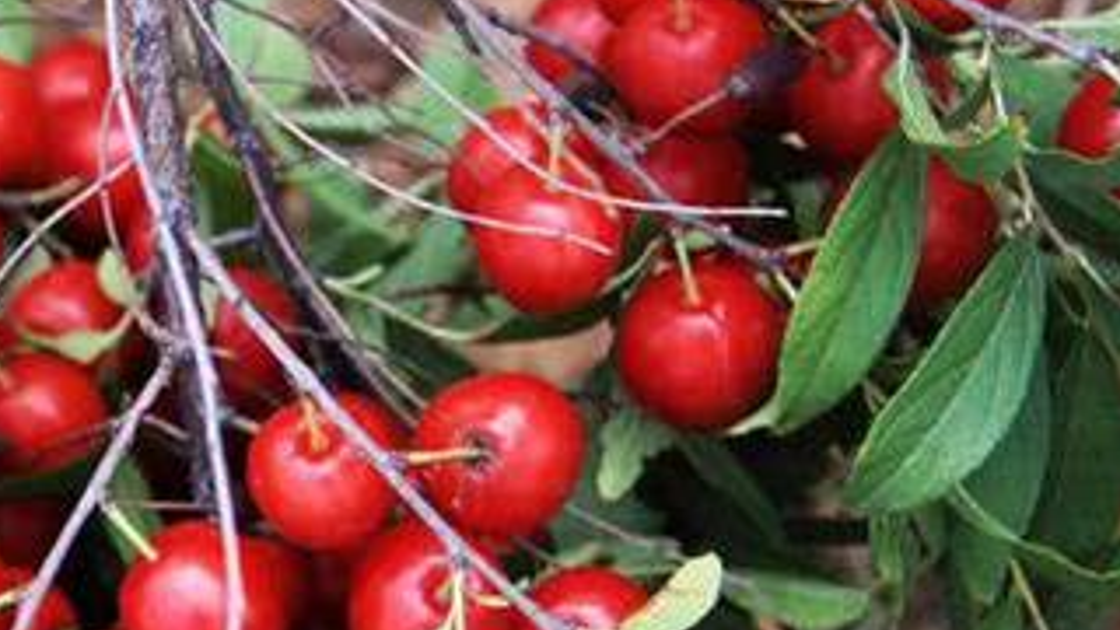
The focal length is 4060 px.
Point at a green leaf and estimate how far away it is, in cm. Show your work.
Position in the image: (852, 285)
Edge pixels: (792, 428), (911, 145)
Apparent size = √((911 - 792)² + (428 - 145)²) = 307 px
Physical size ≈ 2.7 cm
Depth = focal length × physical size / apparent size = 4060 × 2.7 / 307 = 35.7 cm
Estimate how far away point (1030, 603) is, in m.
0.37
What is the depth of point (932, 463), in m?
0.35
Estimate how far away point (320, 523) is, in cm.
34.6
